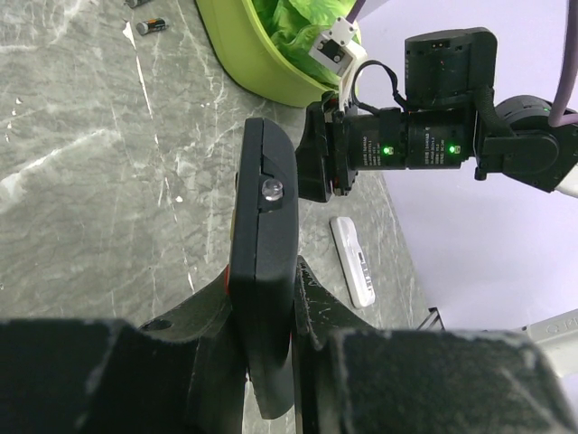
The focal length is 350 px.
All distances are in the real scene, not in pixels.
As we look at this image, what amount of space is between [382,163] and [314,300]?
0.275m

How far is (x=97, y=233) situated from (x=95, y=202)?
2.2cm

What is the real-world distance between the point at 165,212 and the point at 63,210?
0.078m

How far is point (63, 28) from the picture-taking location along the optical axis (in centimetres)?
26.9

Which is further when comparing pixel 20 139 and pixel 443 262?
pixel 443 262

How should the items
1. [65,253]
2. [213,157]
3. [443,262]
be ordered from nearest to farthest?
[65,253] → [213,157] → [443,262]

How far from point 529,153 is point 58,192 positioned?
34.7 centimetres

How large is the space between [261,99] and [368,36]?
529mm

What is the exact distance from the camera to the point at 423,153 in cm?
32.5

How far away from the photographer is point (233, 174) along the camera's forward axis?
377mm

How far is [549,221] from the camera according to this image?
66.1 cm

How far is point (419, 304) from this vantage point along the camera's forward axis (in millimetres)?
724

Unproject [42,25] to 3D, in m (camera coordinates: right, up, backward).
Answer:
(-0.179, 0.142, -0.256)

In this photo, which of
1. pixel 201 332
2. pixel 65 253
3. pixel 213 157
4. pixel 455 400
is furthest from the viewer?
pixel 213 157

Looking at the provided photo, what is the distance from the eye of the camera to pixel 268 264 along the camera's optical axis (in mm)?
68

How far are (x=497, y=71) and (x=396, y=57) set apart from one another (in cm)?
21.8

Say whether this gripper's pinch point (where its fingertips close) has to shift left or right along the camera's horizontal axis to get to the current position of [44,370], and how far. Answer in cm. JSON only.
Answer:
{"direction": "left", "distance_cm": 1.6}

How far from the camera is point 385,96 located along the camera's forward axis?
0.830 meters

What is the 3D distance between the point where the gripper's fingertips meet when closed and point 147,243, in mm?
156

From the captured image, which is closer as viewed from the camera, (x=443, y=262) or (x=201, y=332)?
(x=201, y=332)

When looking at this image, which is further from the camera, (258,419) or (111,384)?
(258,419)

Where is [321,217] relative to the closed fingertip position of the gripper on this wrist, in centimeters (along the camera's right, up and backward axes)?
(5.3, 2.0, -35.2)

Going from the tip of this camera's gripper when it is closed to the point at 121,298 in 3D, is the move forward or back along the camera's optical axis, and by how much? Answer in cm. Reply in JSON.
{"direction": "forward", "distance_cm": 9.0}

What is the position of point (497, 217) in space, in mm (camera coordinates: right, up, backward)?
(423, 4, -708)

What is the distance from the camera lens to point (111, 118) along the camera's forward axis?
27.8cm

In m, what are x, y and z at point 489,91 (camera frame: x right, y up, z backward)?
(0.166, 0.105, -0.288)

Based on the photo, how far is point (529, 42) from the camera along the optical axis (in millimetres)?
673
